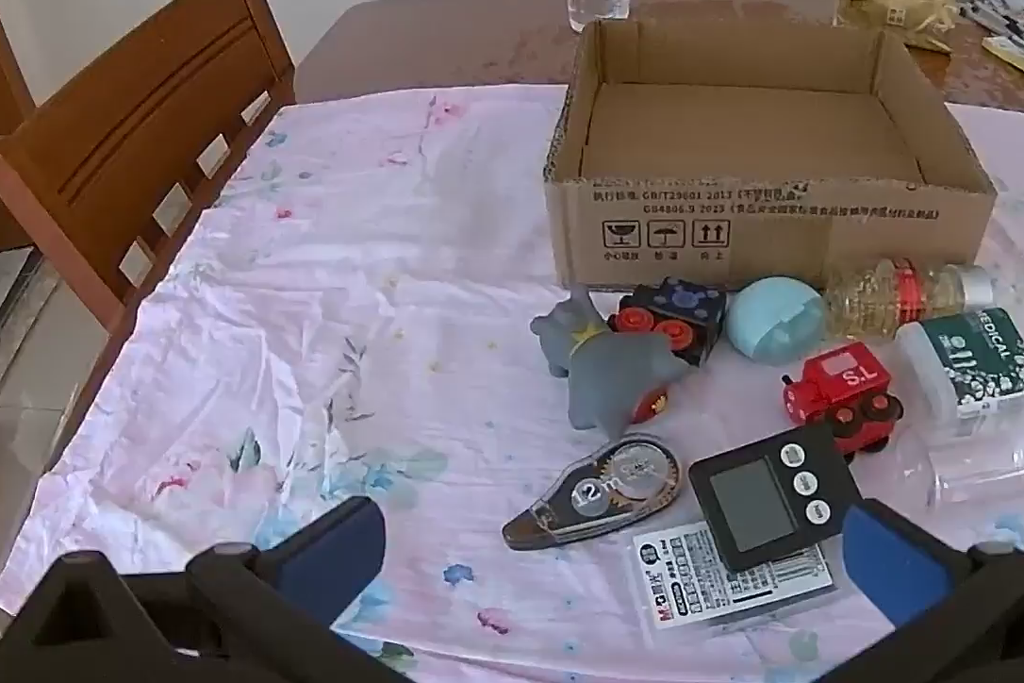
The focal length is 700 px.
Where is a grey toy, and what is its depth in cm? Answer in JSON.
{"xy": [620, 374], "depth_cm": 32.1}
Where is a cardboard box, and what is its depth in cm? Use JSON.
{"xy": [735, 153], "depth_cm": 48.5}
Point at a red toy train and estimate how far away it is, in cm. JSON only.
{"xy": [846, 387], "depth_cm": 32.3}
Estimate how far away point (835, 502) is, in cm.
28.8
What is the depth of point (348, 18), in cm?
75.7
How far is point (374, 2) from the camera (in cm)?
78.4
